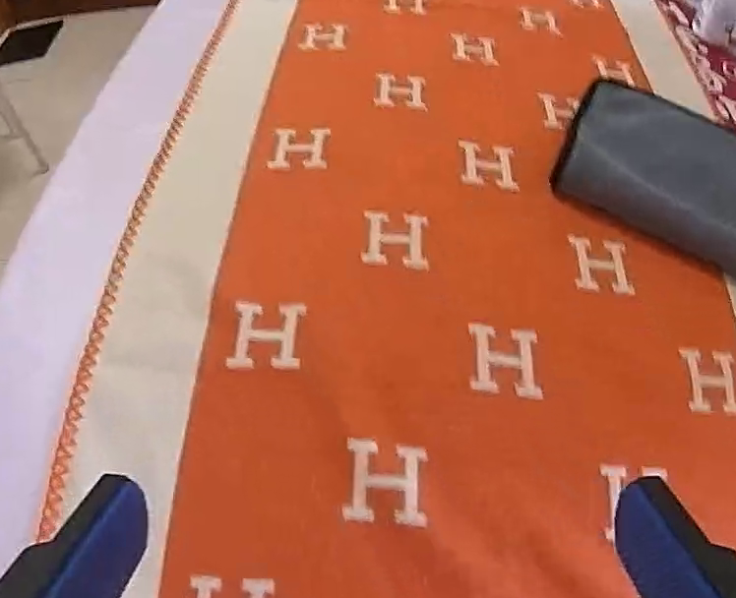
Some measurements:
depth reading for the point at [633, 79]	552 mm
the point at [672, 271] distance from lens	411 mm
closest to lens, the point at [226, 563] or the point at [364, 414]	the point at [226, 563]
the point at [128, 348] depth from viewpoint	366 mm
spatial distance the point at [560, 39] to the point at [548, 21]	40 mm
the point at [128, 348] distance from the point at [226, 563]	152 mm
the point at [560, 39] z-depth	585 mm
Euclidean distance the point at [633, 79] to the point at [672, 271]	254 mm
